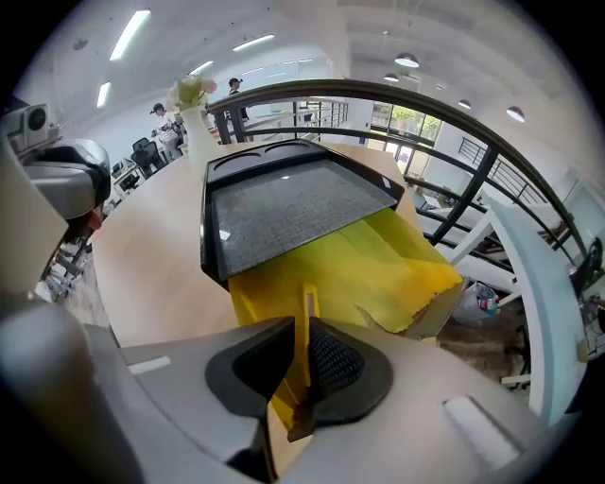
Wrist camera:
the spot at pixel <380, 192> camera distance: 15.1 cm
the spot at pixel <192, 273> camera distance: 17.9 cm
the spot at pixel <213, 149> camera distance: 33.9 cm
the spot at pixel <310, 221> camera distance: 12.9 cm
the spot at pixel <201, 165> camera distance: 34.2 cm
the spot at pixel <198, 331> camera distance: 13.2 cm
